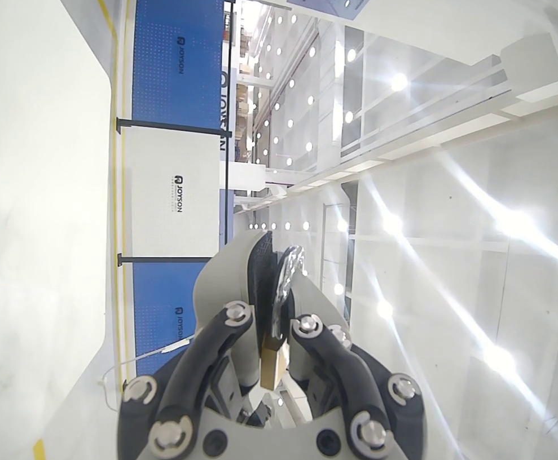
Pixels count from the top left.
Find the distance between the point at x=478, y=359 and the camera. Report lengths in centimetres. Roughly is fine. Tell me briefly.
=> The distance from the camera to the point at x=478, y=359 is 592 cm.
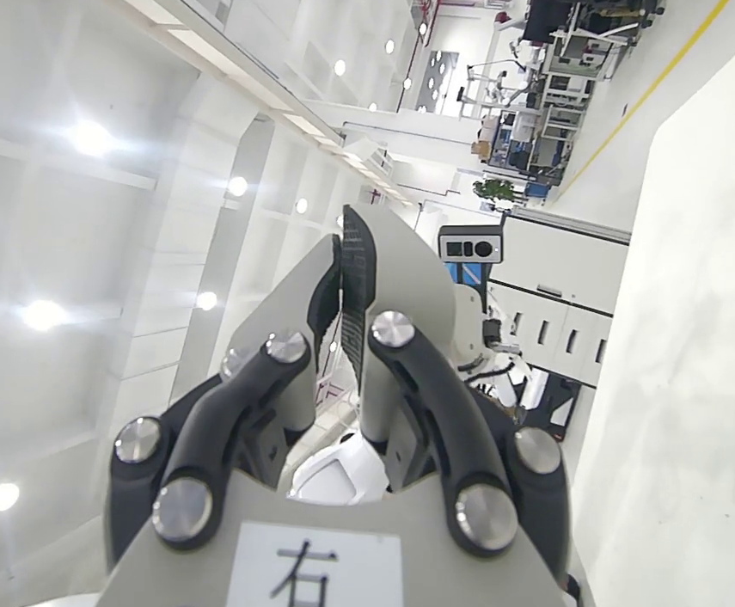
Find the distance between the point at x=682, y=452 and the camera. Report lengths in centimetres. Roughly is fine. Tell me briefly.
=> The distance from the camera to the point at x=682, y=452 is 40 cm.
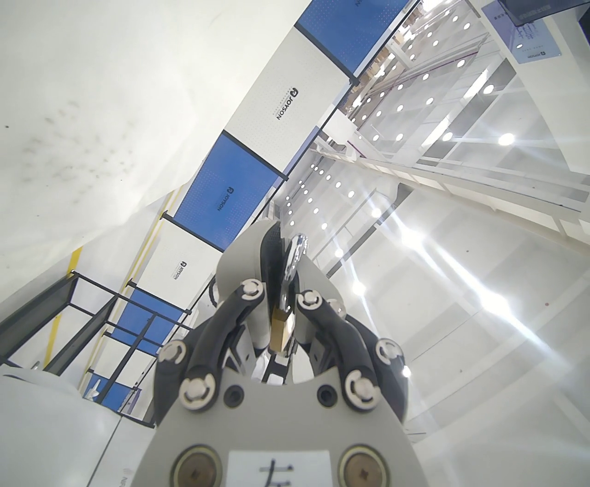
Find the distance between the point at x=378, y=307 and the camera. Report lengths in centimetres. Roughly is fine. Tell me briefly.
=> The distance from the camera to the point at x=378, y=307 is 788 cm.
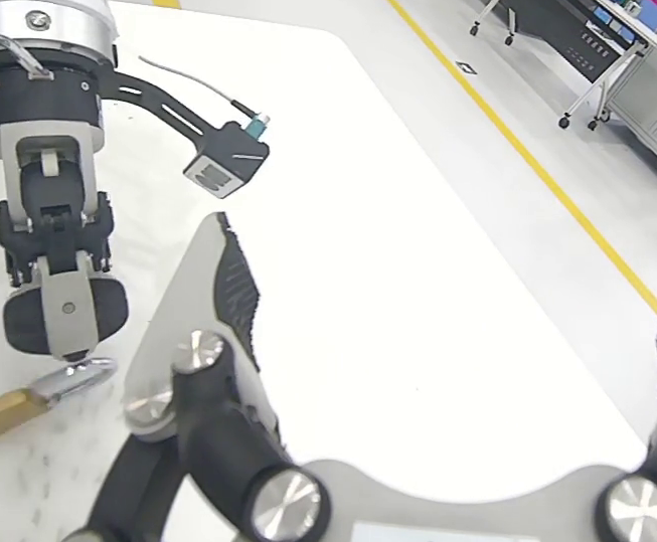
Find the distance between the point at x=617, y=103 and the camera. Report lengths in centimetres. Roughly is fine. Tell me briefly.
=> The distance from the camera to the point at x=617, y=103 is 287 cm.
